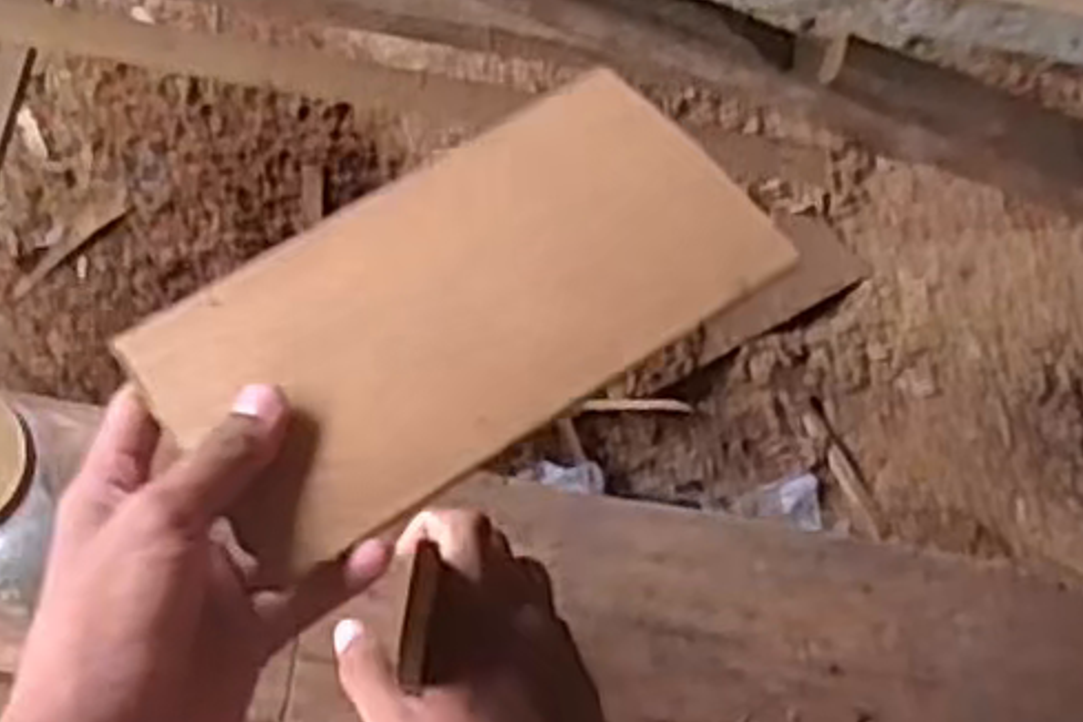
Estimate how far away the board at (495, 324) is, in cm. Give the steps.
Edges: (182, 450), (695, 142)
Actual size ≈ 20.7 cm
Size in the image = sqrt((695 - 182)^2 + (450 - 142)^2) = 598 px
Focal length ≈ 1520 px
Depth = focal length * actual size / size in the image = 1520 * 20.7 / 598 = 52.6 cm
